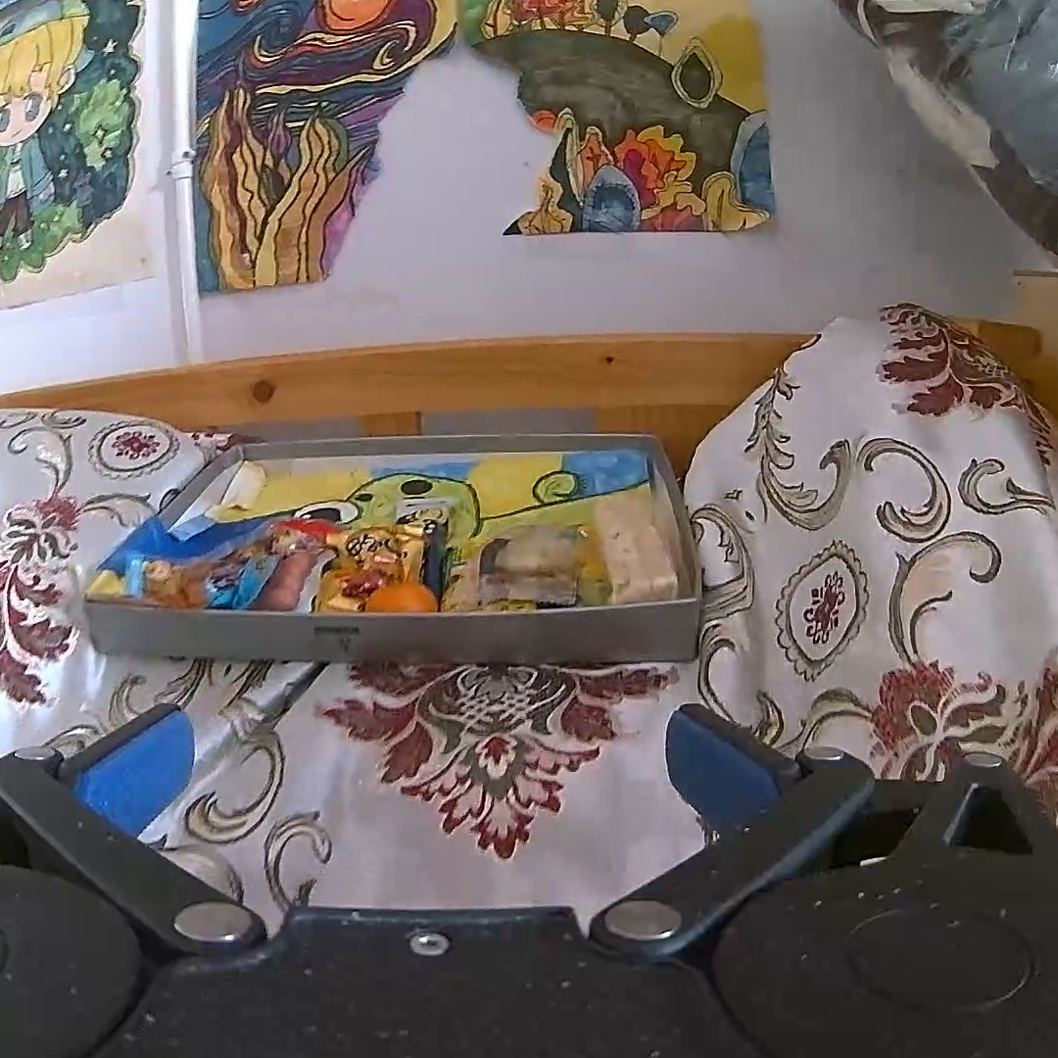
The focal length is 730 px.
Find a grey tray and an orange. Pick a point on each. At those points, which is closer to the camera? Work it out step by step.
Grey tray: pixel (518, 629), depth ≈ 35.6 cm
Orange: pixel (402, 600), depth ≈ 39.4 cm
Compare the depths: 35.6 < 39.4
Closer: grey tray
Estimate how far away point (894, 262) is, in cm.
53.3
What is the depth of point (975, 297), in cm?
51.9
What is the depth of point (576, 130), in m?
0.555
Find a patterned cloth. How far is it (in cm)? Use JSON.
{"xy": [489, 742], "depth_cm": 32.1}
